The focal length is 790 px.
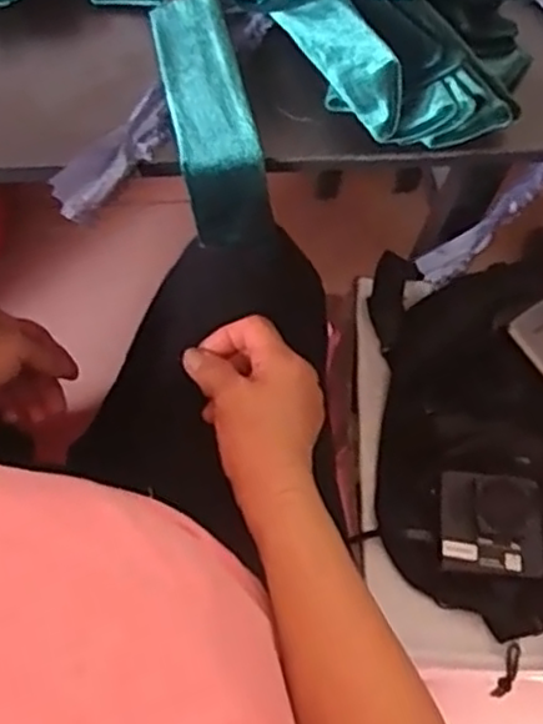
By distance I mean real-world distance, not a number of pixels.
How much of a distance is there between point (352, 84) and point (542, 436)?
0.335 m

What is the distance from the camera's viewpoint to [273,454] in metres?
0.477

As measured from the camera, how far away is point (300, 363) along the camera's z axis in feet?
1.626

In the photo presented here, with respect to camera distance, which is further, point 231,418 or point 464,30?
point 231,418

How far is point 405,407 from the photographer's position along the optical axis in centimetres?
64.9

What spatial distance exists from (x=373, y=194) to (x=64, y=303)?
0.550 meters

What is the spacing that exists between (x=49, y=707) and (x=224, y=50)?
340mm

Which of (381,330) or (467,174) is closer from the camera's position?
(467,174)

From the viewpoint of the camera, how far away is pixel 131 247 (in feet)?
4.022

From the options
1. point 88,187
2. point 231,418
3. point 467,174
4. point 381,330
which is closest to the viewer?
point 88,187

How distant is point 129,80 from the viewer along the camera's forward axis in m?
0.434

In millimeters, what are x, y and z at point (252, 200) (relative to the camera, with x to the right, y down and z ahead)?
(-11, -93, 439)

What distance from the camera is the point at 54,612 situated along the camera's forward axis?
287mm

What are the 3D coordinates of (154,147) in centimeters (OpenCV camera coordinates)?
(-6.5, -12.0, 42.6)

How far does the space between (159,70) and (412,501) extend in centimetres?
38.5

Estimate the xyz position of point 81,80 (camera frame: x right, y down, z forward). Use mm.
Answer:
(-111, -165, 441)

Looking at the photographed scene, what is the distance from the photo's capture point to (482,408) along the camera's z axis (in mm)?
625

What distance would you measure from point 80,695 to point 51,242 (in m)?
1.020

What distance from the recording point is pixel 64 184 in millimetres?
406

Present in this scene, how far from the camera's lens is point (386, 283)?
0.730 m

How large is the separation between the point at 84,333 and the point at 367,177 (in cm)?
53.8

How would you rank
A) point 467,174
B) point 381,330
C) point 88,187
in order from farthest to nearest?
point 381,330 → point 467,174 → point 88,187
